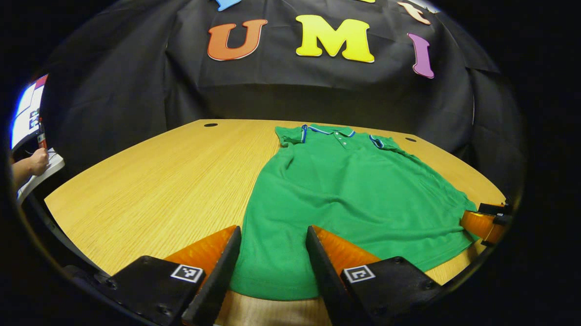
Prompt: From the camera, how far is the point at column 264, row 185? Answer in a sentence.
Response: The camera's distance to the point at column 264, row 185 comes out to 22.0 centimeters.

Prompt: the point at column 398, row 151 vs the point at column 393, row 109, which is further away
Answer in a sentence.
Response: Comparing the point at column 393, row 109 and the point at column 398, row 151, the more distant object is the point at column 393, row 109.

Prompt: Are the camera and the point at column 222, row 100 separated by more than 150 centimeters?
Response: no

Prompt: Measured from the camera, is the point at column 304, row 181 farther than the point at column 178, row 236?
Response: yes

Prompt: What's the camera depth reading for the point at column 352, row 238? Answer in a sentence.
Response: From the viewpoint of this photo, the point at column 352, row 238 is 14.2 centimeters away.

